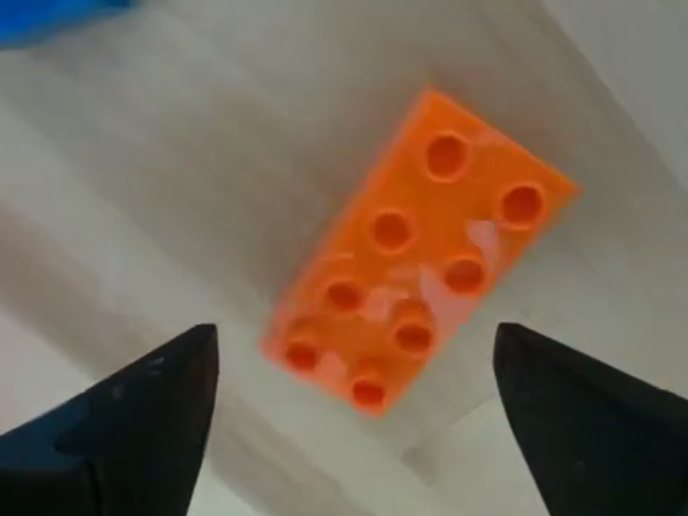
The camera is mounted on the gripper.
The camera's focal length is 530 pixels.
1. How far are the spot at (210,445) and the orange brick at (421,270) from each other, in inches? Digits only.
2.0
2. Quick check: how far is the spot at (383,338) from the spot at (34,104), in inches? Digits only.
3.6
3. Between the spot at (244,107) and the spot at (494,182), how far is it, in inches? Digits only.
2.1
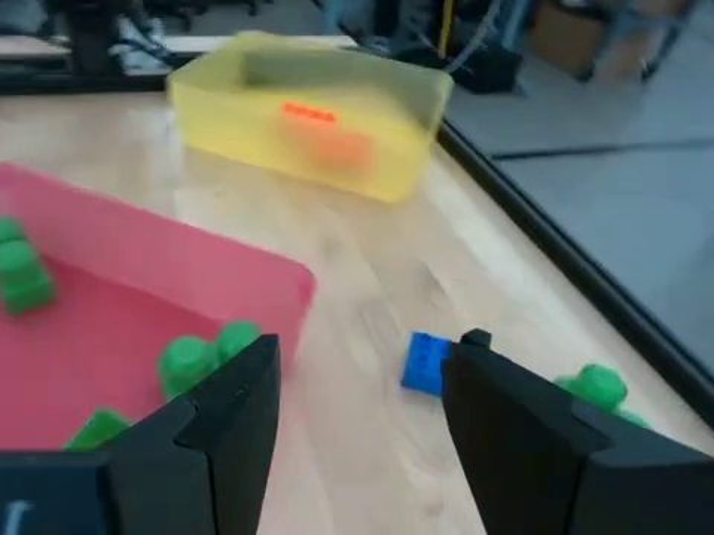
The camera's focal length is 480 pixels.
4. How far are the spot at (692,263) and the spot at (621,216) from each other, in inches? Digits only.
13.1
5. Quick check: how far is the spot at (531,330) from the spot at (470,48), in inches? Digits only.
117.5
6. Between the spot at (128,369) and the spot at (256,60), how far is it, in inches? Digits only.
17.1
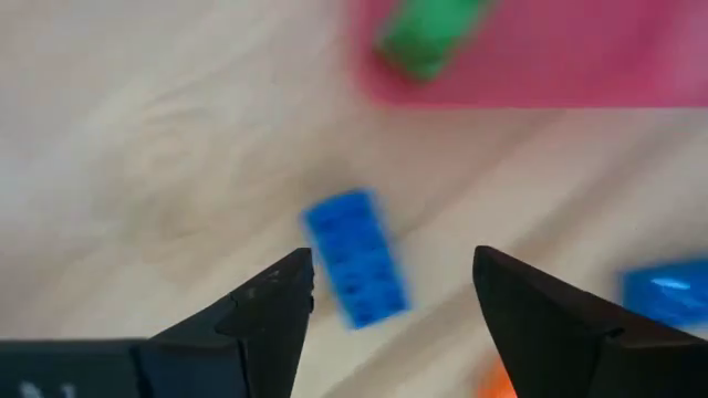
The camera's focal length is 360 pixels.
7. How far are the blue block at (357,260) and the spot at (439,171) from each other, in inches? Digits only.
2.5
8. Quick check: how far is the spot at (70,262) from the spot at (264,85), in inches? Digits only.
5.2
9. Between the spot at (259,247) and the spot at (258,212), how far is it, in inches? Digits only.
0.7
